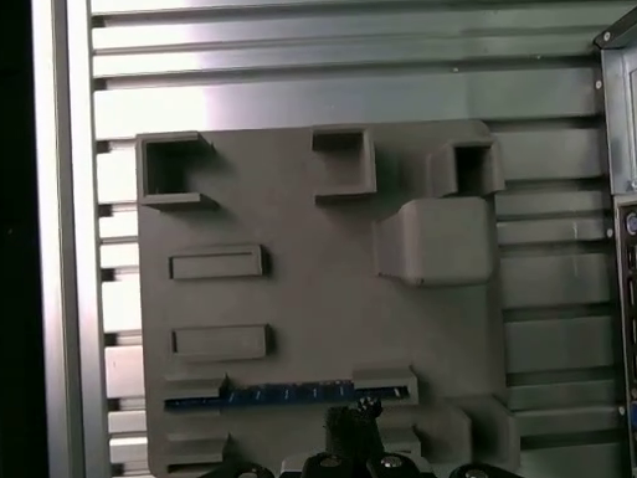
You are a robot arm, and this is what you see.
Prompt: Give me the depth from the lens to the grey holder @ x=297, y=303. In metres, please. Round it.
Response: approx. 0.30 metres

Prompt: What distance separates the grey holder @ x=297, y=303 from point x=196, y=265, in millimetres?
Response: approx. 63 millimetres

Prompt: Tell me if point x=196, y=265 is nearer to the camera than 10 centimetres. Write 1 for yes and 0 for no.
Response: 0

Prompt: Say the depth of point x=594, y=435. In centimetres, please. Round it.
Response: approx. 31 centimetres

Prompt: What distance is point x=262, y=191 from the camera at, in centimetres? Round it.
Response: approx. 30 centimetres

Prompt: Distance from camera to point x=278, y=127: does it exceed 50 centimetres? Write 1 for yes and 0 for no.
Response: 0

